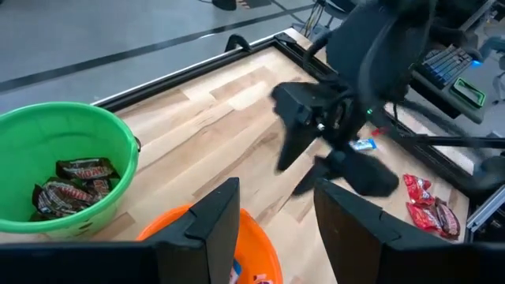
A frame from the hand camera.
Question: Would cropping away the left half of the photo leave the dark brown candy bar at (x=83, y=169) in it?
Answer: No.

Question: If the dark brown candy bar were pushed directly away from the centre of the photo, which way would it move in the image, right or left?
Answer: Left.

